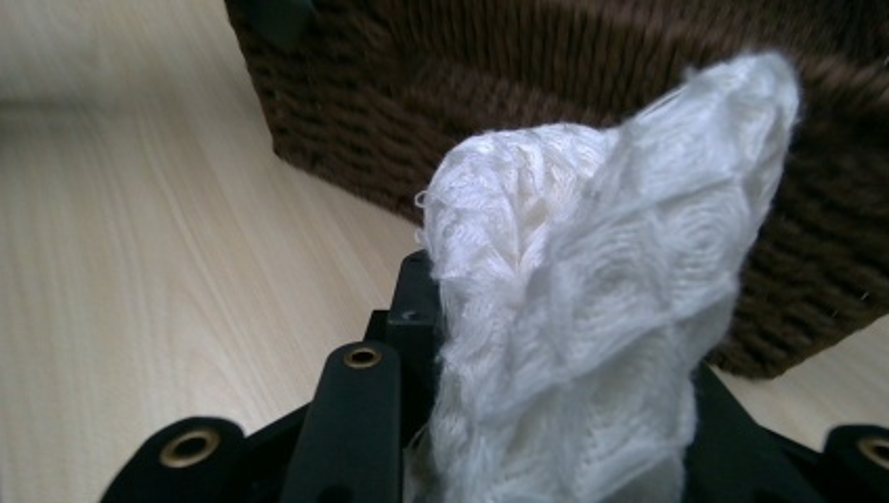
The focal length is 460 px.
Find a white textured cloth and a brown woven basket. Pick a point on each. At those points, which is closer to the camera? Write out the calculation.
White textured cloth: at (588, 235), depth ≈ 6.3 cm
Brown woven basket: at (409, 74), depth ≈ 16.2 cm
Depths: 6.3 < 16.2
Closer: white textured cloth
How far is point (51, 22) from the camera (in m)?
0.343
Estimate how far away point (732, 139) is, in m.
0.061
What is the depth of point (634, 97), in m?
0.120
